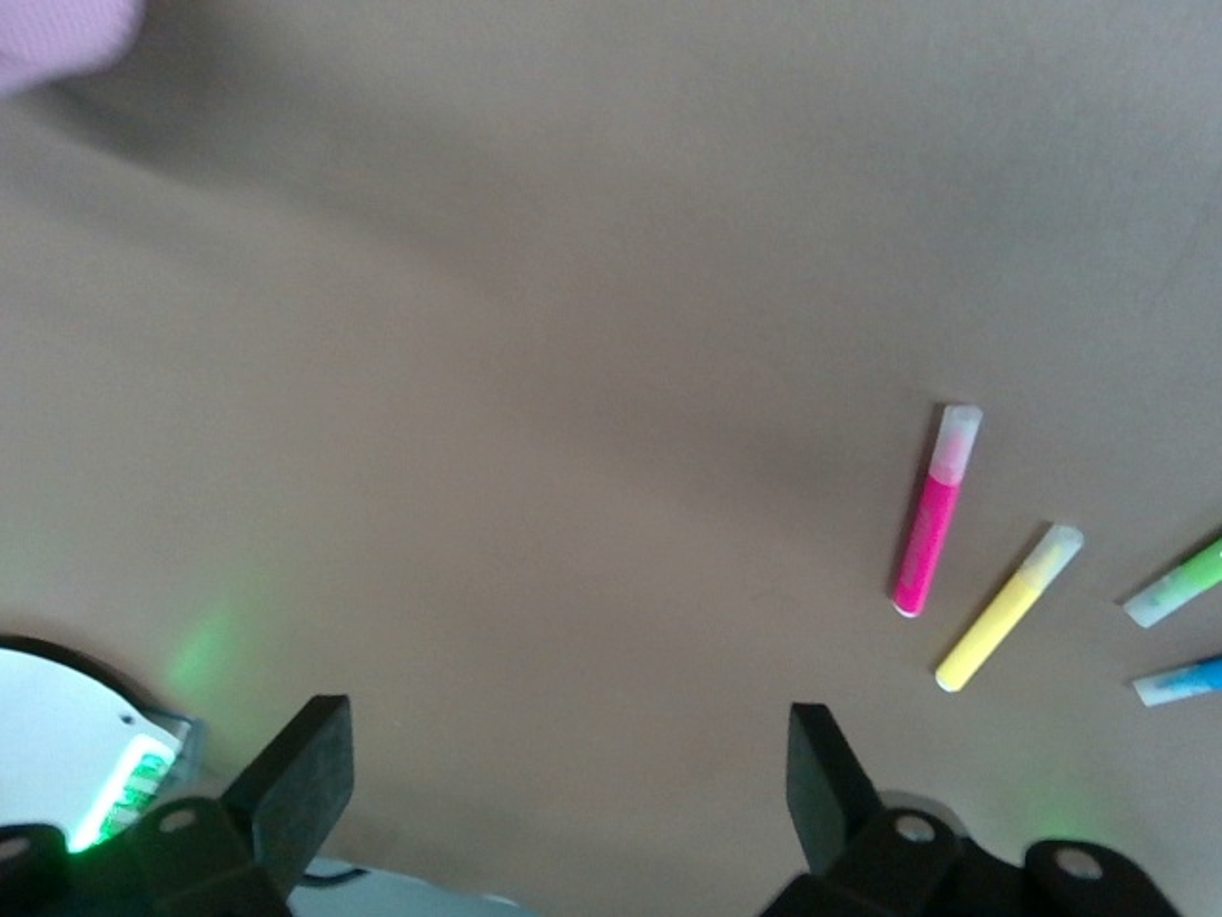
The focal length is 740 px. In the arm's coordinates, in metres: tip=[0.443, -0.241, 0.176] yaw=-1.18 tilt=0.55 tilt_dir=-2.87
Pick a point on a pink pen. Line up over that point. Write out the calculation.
Pink pen: at (961, 421)
Spot straight below the gripper: (620, 353)
Gap right in the picture ≈ 0.148 m
Gap up in the picture ≈ -0.029 m
Picture right, in the arm's axes = (cos(yaw), sin(yaw)) = (cos(-1.18), sin(-1.18)) = (0.381, -0.925)
Picture up, in the arm's axes = (-sin(yaw), cos(yaw)) = (0.925, 0.381)
Move = gap right × picture right + gap up × picture up = 0.148 × (0.381, -0.925) + (-0.029) × (0.925, 0.381) = (0.030, -0.148) m
Target = tip + move = (0.443, -0.241) + (0.030, -0.148) = (0.473, -0.389) m
Length of the move = √(0.030² + (-0.148)²) = 0.151 m
Lined up before the move (within 0.02 m)? 0.151 ≥ 0.02, so no
